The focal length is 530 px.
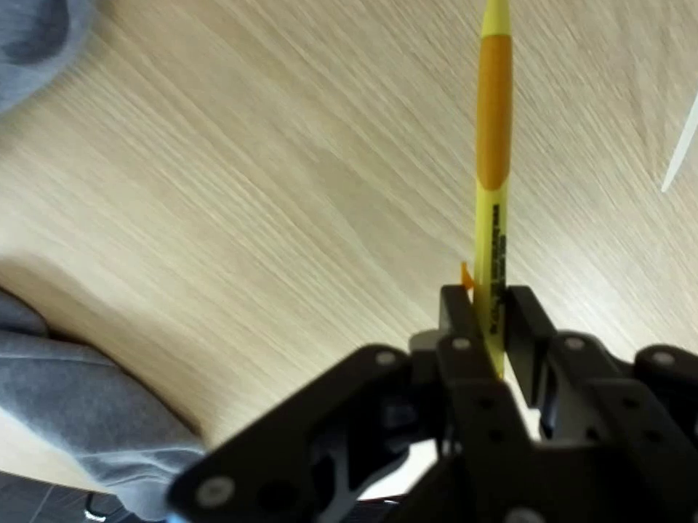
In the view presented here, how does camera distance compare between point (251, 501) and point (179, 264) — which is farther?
point (179, 264)

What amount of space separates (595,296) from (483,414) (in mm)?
283

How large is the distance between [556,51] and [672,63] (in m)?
0.06

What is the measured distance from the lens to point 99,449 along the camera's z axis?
41.0 cm

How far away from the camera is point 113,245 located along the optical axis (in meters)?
0.36

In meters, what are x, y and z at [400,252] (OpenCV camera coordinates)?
(0.033, -0.006, 0.336)

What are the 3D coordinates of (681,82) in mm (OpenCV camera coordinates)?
(162, -87, 249)

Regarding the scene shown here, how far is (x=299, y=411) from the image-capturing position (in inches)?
4.03

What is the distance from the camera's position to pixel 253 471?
88mm

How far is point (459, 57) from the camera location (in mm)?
257

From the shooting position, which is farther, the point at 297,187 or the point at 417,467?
the point at 417,467

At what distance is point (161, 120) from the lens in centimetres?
30.0

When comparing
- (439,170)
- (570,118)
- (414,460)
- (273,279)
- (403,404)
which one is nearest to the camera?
(403,404)

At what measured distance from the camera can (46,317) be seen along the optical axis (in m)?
0.41

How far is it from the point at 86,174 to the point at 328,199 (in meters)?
0.14

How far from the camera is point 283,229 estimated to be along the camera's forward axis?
0.34 meters

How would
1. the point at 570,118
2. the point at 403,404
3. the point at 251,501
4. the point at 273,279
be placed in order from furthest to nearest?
the point at 273,279
the point at 570,118
the point at 403,404
the point at 251,501

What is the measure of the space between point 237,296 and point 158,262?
5.6 centimetres

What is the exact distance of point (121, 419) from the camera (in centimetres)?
40.9

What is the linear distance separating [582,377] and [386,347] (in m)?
0.04

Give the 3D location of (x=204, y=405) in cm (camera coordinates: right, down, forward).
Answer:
(-12.1, 12.2, 46.2)
